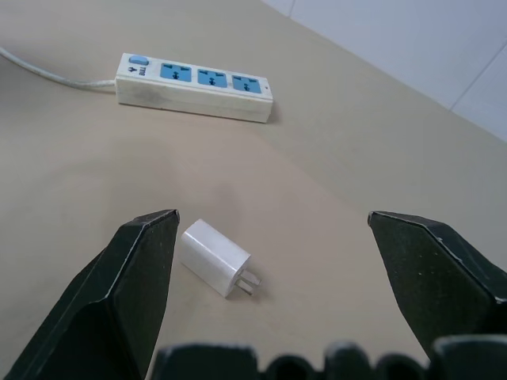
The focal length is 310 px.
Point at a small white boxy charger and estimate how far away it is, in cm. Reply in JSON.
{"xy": [211, 256], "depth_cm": 20.8}
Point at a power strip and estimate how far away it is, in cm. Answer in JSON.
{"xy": [148, 82], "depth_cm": 32.7}
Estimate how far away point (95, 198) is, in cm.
24.8
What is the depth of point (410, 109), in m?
0.557
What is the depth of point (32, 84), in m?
0.320
